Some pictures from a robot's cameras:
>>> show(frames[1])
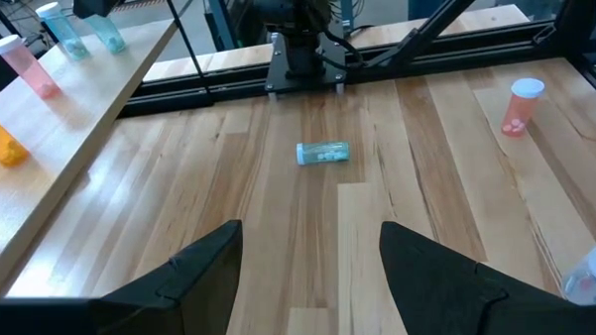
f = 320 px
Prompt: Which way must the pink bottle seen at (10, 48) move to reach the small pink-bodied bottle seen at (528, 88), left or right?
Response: right

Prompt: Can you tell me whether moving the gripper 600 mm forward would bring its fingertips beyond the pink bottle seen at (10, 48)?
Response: yes

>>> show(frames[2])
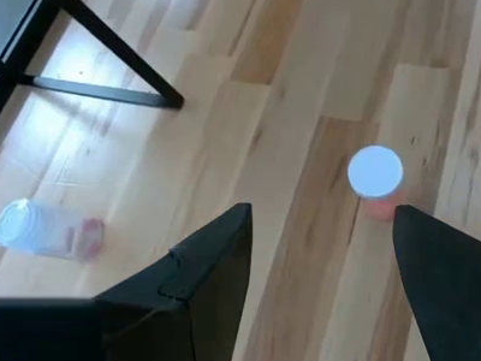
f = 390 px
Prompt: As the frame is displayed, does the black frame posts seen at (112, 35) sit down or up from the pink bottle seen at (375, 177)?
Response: up

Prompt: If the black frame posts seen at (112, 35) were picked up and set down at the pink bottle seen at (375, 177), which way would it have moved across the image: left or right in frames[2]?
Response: right

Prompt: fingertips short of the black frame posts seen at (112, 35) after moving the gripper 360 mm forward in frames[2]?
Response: no

